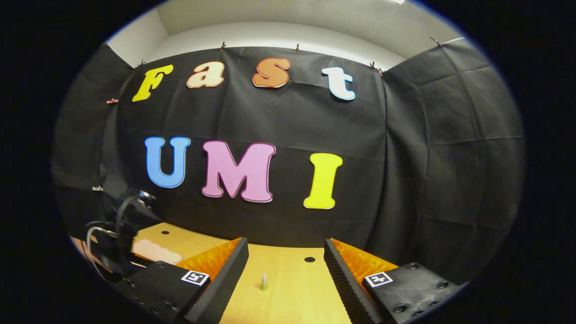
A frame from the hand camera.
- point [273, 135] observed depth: 739 millimetres.
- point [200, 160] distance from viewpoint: 705 millimetres.
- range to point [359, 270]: 73 millimetres.
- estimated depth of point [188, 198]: 716 millimetres.
